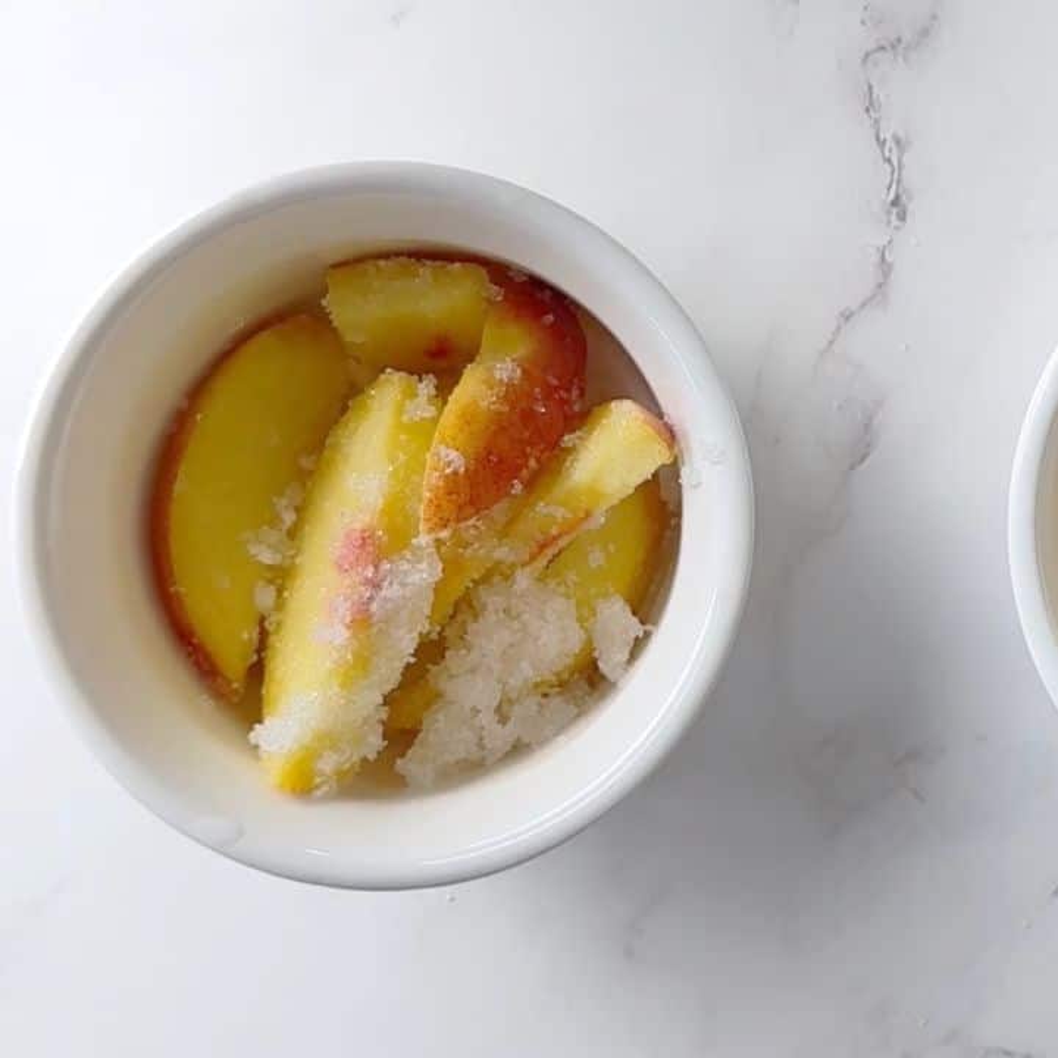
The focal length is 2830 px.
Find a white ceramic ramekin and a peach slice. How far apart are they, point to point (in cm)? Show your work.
White ceramic ramekin: pixel (118, 575), depth ≈ 36.5 cm
Peach slice: pixel (350, 592), depth ≈ 35.7 cm
Gap across the image ≈ 3.2 cm
Depth gap = 36.5 - 35.7 = 0.8 cm
Straight-line distance = √(gap across the image² + depth gap²) = √(3.2² + 0.8²) = 3.3 cm
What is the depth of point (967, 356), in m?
0.394
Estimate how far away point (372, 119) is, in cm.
39.5
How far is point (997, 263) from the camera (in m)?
0.393
